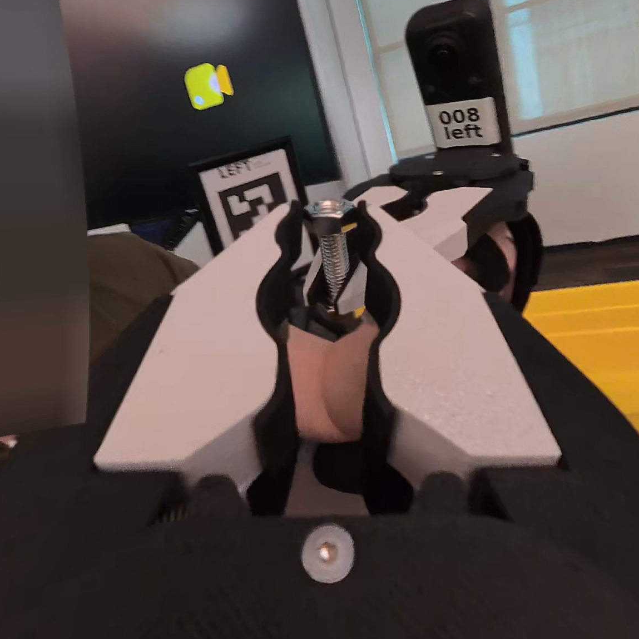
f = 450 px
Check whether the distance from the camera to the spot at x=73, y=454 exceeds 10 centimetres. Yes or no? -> No
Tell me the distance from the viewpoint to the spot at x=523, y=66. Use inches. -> 92.3 inches or so.
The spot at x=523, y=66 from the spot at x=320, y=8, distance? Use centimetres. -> The distance is about 124.5 centimetres.
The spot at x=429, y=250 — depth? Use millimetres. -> 105 millimetres or so.
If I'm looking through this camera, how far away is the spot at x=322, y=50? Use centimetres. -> Roughly 236.2 centimetres.
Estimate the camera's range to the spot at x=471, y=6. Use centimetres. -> 19.4 centimetres or so.
